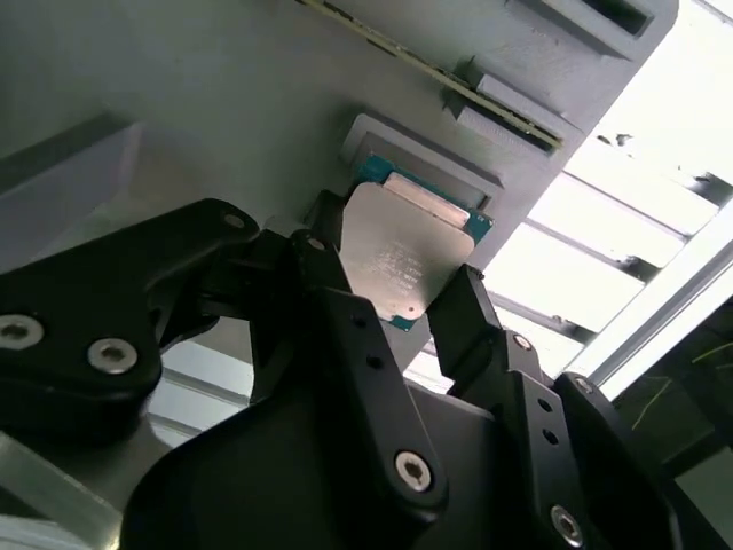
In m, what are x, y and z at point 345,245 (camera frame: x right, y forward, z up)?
(-0.006, 0.143, 0.008)

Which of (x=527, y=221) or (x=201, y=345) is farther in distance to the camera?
(x=201, y=345)

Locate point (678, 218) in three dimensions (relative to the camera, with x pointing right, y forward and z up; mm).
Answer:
(126, 180, 22)

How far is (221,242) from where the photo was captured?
3.78 inches

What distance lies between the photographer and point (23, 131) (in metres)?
0.17

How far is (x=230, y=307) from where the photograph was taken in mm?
103

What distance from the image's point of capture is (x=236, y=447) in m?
0.06

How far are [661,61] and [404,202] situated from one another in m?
0.10

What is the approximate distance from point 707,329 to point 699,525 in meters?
1.38

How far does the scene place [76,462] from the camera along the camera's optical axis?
56 mm

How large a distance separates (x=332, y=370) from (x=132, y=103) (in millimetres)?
136

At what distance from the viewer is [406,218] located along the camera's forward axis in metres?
0.14

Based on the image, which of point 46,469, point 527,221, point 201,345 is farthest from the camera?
point 201,345

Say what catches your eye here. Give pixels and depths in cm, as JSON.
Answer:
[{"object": "cpu", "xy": [407, 245], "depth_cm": 14.2}]

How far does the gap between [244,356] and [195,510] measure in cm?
17.3

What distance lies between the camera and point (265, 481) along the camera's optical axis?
0.06 m

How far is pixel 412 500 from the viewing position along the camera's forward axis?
5.7 centimetres

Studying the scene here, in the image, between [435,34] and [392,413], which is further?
[435,34]
